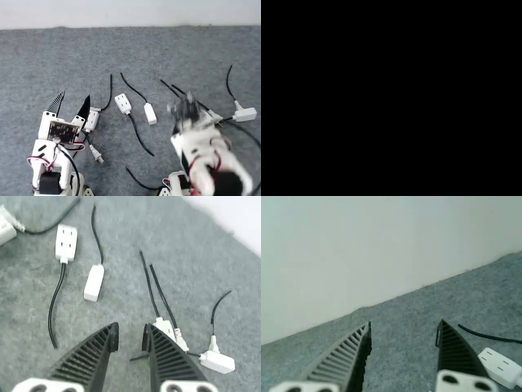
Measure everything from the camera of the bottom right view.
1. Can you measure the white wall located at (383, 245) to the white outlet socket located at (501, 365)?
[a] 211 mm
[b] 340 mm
[b] 340 mm
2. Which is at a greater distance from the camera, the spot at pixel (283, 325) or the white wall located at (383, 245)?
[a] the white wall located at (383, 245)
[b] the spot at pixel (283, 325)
[b] the spot at pixel (283, 325)
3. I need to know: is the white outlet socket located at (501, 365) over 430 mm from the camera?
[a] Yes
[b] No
[b] No
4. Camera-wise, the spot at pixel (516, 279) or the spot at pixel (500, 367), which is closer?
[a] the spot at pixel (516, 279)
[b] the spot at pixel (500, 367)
[b] the spot at pixel (500, 367)
